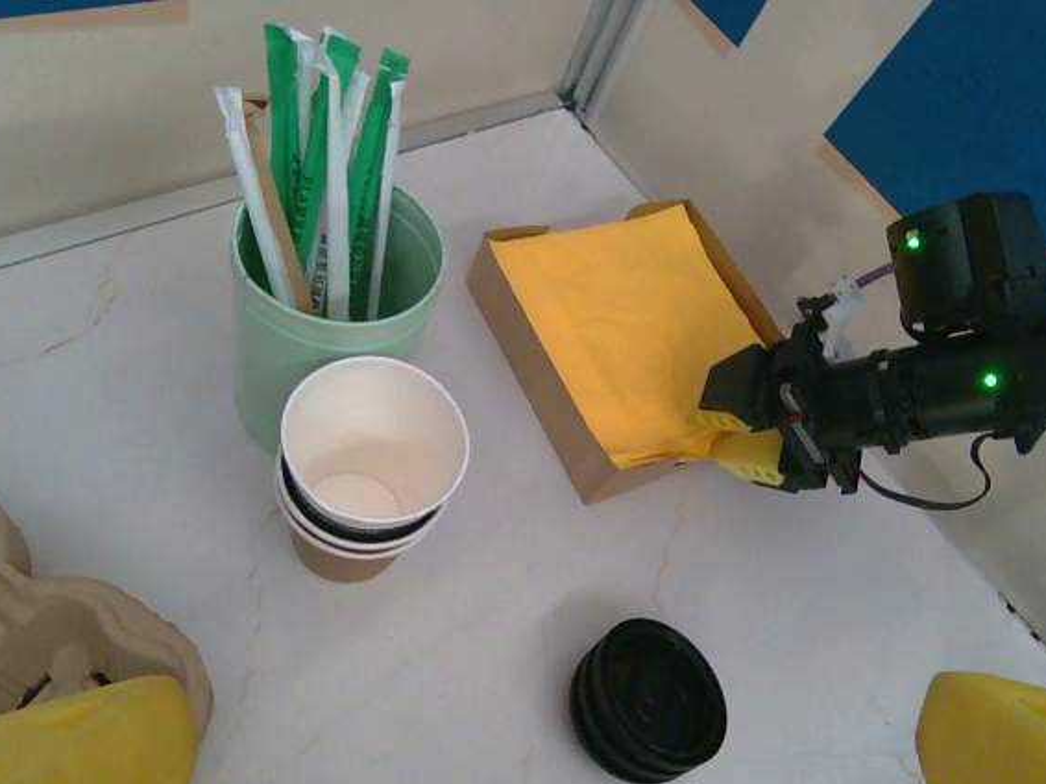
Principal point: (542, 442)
Prompt: pos of the cardboard carrier relative to cam, x right, y down, z forward, in mm
Response: [-230, 77, 313]

Prompt: Provide the 3D position vector of the loose black lids in the camera's frame, axes x right, y down, z forward, in mm.
Response: [63, 153, 433]

